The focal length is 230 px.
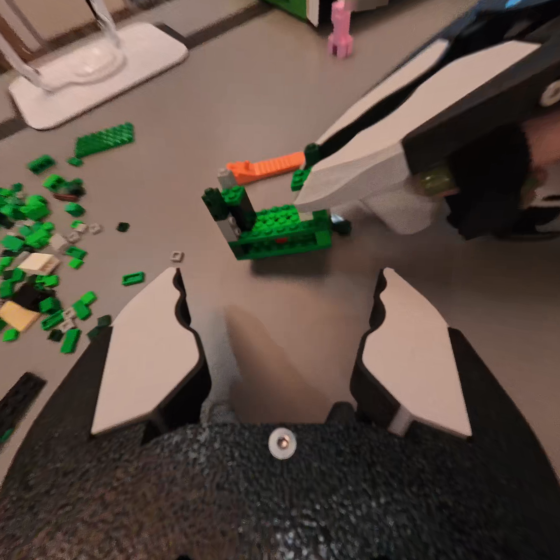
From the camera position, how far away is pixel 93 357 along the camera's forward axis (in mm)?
72

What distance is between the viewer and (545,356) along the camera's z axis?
13.0 centimetres

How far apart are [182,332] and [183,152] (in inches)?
8.98

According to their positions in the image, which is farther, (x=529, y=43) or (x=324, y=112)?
(x=324, y=112)

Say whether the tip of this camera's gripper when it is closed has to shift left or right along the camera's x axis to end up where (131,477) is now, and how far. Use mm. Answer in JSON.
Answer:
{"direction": "left", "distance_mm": 29}

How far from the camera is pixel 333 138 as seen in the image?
13.0cm

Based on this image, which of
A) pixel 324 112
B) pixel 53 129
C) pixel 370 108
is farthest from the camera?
pixel 53 129

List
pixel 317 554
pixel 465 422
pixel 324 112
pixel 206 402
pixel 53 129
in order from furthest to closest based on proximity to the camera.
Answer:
pixel 53 129
pixel 324 112
pixel 206 402
pixel 465 422
pixel 317 554

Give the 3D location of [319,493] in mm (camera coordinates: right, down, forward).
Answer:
(7, 39, 43)

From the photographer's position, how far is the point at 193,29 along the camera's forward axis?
358mm

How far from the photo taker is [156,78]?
310 millimetres

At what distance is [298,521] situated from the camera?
4.0 cm

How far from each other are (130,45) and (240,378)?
1.637 ft

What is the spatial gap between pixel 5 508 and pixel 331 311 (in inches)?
5.59

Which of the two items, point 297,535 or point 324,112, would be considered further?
point 324,112

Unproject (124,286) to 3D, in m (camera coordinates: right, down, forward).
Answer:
(-0.120, 0.005, 0.181)

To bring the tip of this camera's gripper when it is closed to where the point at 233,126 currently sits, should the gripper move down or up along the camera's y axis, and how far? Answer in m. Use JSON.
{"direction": "up", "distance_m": 0.154}

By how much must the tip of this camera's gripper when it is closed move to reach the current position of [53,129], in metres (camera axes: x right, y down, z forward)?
(-0.277, -0.174, 0.142)

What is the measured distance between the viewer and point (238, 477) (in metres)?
0.04

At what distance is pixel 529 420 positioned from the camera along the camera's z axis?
0.12 metres

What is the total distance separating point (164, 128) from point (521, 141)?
30.4 cm

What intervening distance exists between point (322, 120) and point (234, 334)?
0.23m

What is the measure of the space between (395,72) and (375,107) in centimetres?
2.8

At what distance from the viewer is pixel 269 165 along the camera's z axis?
21.1 cm

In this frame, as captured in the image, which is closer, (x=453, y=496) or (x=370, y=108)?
(x=453, y=496)

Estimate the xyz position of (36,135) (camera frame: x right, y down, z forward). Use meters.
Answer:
(-0.295, -0.175, 0.285)

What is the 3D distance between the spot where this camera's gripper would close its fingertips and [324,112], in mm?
196
